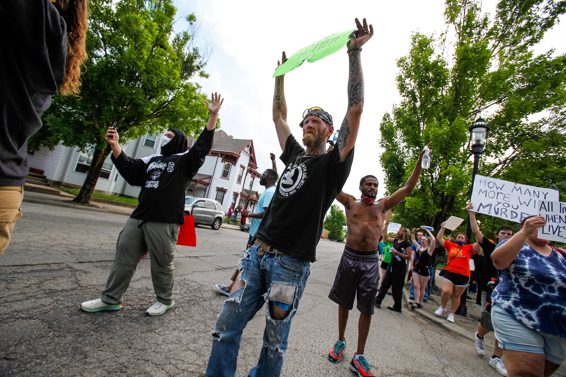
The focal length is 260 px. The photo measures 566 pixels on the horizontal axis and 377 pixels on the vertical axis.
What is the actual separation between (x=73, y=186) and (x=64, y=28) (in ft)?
80.1

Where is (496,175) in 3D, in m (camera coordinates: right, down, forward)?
(8.66, -0.54, 10.48)

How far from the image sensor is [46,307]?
2.56 metres

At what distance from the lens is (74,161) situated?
66.5 feet

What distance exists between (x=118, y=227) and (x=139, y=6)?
1214 centimetres

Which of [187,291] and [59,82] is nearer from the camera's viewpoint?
[59,82]

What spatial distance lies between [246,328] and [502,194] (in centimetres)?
387

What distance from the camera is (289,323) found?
1613 millimetres

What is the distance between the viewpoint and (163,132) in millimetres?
19688

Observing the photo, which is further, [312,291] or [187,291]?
[312,291]

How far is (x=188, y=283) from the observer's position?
429 cm

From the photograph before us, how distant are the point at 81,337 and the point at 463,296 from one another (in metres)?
8.49

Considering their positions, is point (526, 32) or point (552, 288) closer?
point (552, 288)

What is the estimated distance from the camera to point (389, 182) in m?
15.8

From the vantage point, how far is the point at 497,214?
138 inches

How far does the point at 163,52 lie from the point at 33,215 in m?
9.95

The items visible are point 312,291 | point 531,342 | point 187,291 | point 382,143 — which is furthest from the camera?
point 382,143

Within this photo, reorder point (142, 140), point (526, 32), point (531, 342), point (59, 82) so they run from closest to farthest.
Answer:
point (59, 82)
point (531, 342)
point (526, 32)
point (142, 140)

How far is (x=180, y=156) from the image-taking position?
3.13 metres

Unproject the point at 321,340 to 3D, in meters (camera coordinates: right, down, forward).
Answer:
(0.49, 1.93, 3.27)

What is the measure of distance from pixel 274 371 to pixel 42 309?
2.50 metres

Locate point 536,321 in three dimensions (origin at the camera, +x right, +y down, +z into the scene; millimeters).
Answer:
(2091, 1096, 2123)

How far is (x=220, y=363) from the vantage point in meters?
1.49
